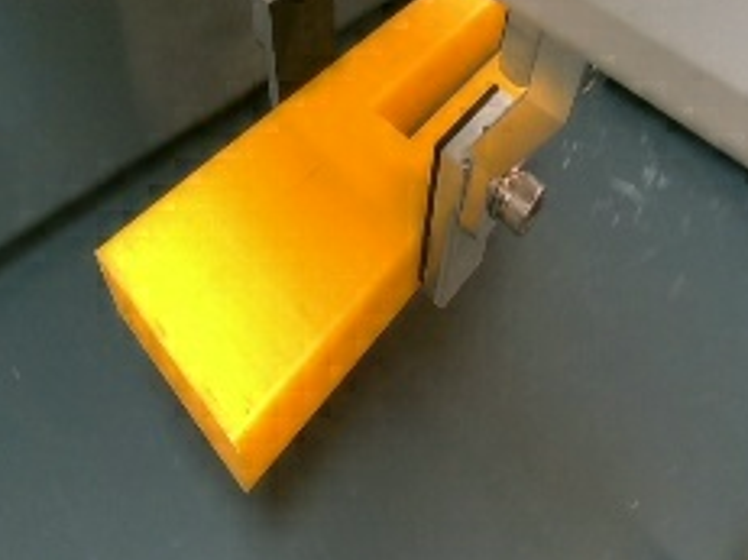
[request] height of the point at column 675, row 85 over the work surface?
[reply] 10.3 cm
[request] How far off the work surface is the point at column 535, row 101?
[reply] 7.3 cm
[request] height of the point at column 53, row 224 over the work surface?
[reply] 0.0 cm
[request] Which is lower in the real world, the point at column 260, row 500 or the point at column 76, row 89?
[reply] the point at column 260, row 500
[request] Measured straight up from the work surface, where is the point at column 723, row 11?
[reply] 11.1 cm
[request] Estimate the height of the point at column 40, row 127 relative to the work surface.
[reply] 2.4 cm
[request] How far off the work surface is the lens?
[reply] 13.9 cm
